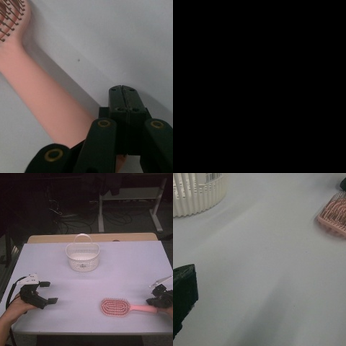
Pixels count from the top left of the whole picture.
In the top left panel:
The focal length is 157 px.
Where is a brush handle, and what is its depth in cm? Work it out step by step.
Position in the image: (42, 97)
Endpoints: (27, 106), (55, 81)
Size in pixels = √((55 - 27)² + (106 - 81)²) = 38 px
Physical size ≈ 2.4 cm
Distance = focal length · physical size / size in pixels = 157 · 2.4 / 38 = 9.9 cm
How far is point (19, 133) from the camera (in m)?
0.111
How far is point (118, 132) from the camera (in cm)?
7.3
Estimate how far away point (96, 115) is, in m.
0.110
